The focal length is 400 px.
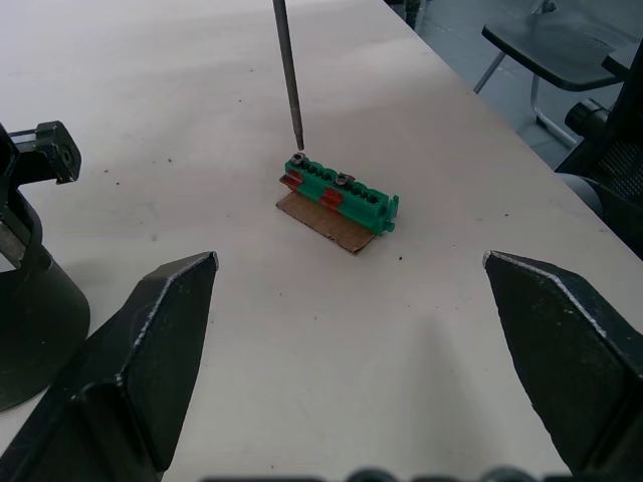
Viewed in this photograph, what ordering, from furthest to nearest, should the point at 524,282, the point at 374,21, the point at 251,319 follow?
the point at 374,21 → the point at 251,319 → the point at 524,282

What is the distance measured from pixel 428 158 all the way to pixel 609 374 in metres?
0.131

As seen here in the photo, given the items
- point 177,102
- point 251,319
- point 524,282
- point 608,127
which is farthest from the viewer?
point 608,127

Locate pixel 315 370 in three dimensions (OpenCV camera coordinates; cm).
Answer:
(-0.2, 3.8, 11.7)

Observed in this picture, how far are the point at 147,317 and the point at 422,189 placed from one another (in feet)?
0.418

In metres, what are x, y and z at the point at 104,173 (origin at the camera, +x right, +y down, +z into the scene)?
(-0.098, -0.031, 0.177)

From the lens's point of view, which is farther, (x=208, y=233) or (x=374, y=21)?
(x=374, y=21)

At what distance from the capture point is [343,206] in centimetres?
14.9

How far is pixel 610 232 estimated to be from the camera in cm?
14.8

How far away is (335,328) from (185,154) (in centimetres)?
11.2

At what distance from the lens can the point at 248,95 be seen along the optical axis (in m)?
0.215

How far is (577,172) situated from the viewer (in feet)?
1.738

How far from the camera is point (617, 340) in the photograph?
61mm

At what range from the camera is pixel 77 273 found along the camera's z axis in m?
0.142

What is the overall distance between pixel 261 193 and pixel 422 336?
87 millimetres

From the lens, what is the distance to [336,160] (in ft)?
0.587

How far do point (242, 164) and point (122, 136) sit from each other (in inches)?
2.65

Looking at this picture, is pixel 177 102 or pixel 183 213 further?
pixel 177 102

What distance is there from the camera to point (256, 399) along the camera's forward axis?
0.113m

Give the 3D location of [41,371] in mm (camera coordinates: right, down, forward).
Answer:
(-80, 37, 112)

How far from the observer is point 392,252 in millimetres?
145

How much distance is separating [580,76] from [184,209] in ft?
3.102

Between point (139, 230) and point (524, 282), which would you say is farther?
point (139, 230)
